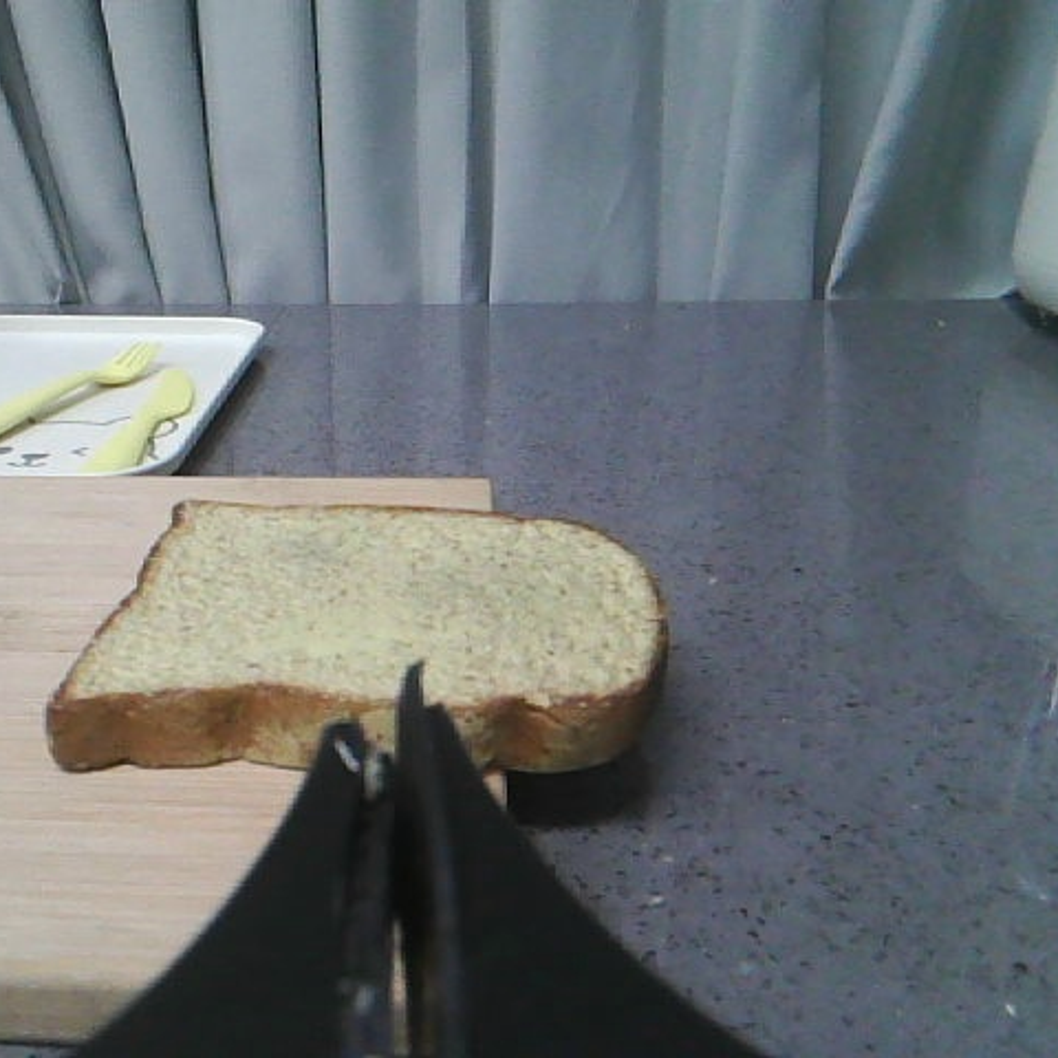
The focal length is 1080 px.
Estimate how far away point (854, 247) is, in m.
0.713
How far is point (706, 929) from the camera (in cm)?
22.2
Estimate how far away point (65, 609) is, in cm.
32.1
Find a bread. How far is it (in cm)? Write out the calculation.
Pixel: (378, 627)
Opposite edges: (94, 635), (667, 641)
Apparent size = sqrt((667 - 94)^2 + (641 - 635)^2) = 573 px
Physical size: about 14.1 cm
Depth = focal length * physical size / apparent size = 1080 * 14.1 / 573 = 26.6 cm
